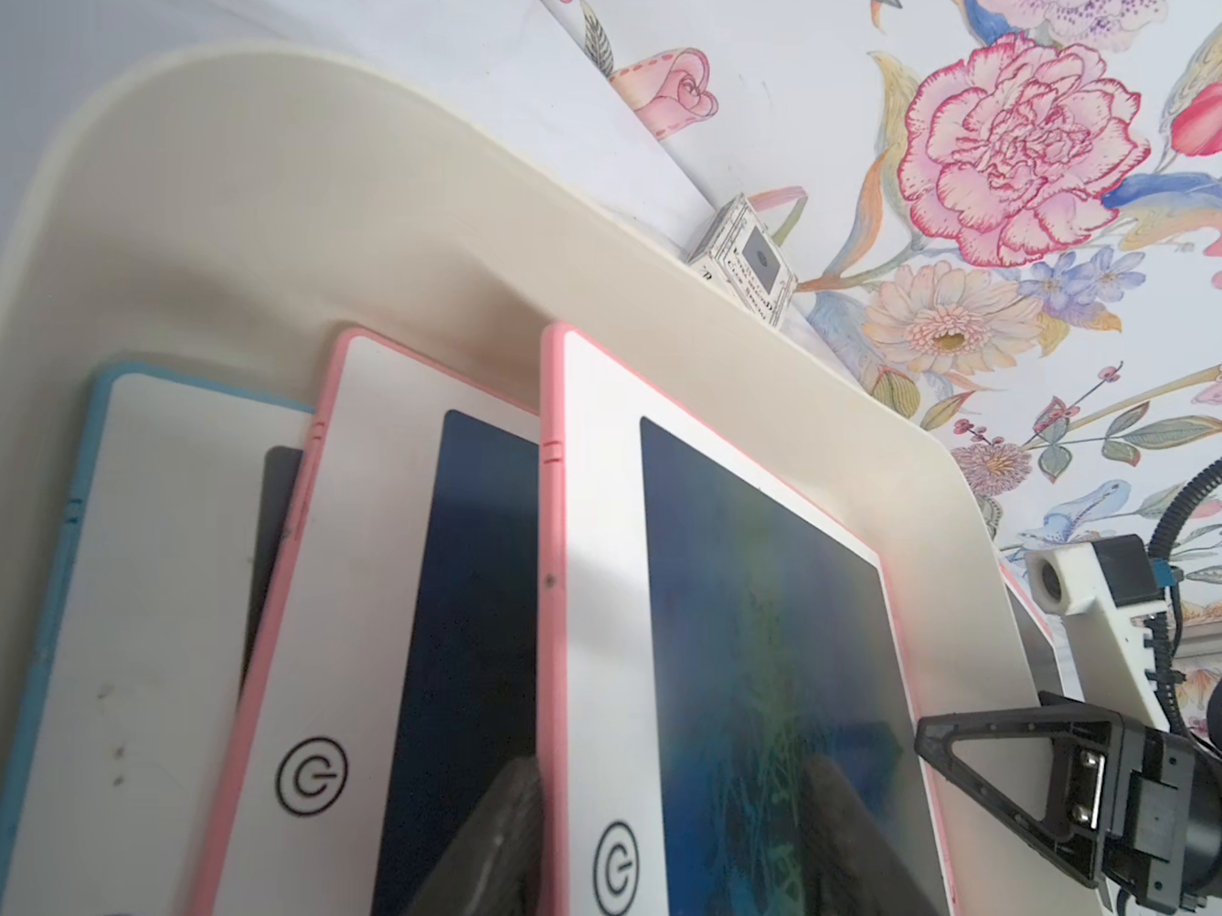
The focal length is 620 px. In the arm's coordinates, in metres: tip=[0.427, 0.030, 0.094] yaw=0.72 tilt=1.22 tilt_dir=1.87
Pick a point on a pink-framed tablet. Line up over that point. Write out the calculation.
Pink-framed tablet: at (718, 643)
Going straight down, the gripper lands at: (627, 801)
Gap right in the picture ~ 0.038 m
Gap up in the picture ~ 0.034 m
Picture right, in the arm's axes = (cos(yaw), sin(yaw)) = (cos(0.72), sin(0.72)) = (0.752, 0.659)
Picture up, in the arm's axes = (-sin(yaw), cos(yaw)) = (-0.659, 0.752)
Move = gap right * picture right + gap up * picture up = 0.038 * (0.752, 0.659) + 0.034 * (-0.659, 0.752) = (0.006, 0.051) m
New position = tip + move = (0.427, 0.030) + (0.006, 0.051) = (0.433, 0.081) m
Distance to move = sqrt(0.006**2 + 0.051**2) = 0.051 m
Lined up before moving (within 0.02 m)? 0.051 >= 0.02, so no
